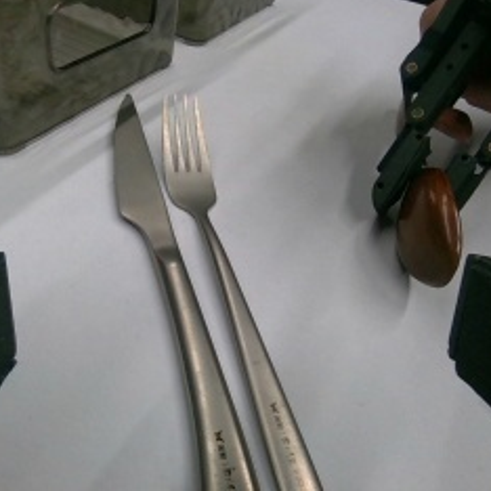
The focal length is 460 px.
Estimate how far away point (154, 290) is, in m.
0.178
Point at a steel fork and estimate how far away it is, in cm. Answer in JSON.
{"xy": [185, 156], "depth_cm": 24.1}
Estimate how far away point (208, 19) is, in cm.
33.2
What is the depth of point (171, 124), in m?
0.259
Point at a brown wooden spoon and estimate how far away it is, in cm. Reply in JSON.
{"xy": [431, 229], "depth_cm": 18.0}
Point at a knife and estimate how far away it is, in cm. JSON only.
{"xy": [223, 454], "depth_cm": 13.4}
